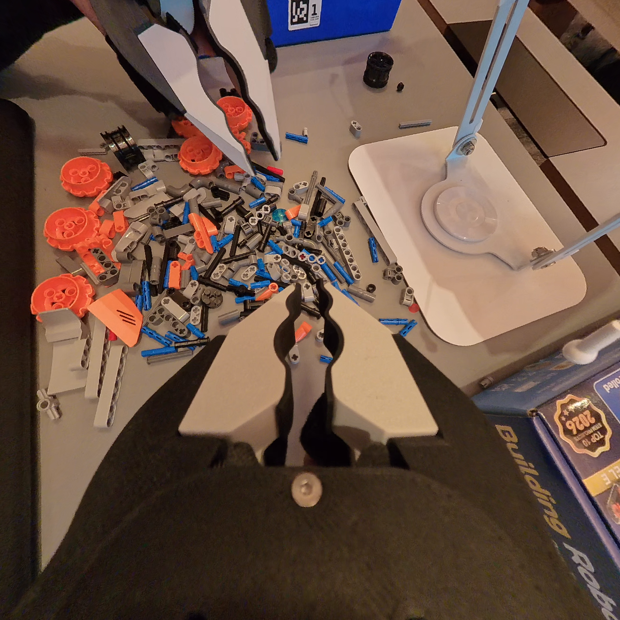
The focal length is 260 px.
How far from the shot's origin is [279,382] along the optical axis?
7.6cm

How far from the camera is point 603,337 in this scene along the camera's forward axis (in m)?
0.102

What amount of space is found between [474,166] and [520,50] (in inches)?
10.31

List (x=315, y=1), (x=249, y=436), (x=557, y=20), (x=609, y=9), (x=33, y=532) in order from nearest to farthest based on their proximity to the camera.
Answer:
1. (x=249, y=436)
2. (x=609, y=9)
3. (x=33, y=532)
4. (x=315, y=1)
5. (x=557, y=20)

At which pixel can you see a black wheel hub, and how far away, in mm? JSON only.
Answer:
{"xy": [378, 68], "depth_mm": 296}

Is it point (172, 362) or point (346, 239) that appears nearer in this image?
point (172, 362)

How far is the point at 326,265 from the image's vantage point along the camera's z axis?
0.736 ft

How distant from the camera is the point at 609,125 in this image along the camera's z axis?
32.7cm

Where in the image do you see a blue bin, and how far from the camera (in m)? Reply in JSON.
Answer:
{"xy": [335, 20], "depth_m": 0.318}

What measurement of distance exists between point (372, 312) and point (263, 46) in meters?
0.208

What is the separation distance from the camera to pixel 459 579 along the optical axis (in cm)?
4.0

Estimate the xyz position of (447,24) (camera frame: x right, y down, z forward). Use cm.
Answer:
(19.5, -40.5, 37.0)

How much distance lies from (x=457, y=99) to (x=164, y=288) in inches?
15.71

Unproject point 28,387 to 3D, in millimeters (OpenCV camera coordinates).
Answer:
(-187, 52, 173)

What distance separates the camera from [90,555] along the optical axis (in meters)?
0.044

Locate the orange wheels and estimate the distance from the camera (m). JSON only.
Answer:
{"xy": [70, 228], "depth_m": 0.208}

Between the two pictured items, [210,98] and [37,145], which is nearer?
[210,98]

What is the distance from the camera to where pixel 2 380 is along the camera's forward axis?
0.544ft

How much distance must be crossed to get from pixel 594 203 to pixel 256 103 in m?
0.362

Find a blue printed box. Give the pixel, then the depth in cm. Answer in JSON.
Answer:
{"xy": [570, 453], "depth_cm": 13.8}

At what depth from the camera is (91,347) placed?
184mm
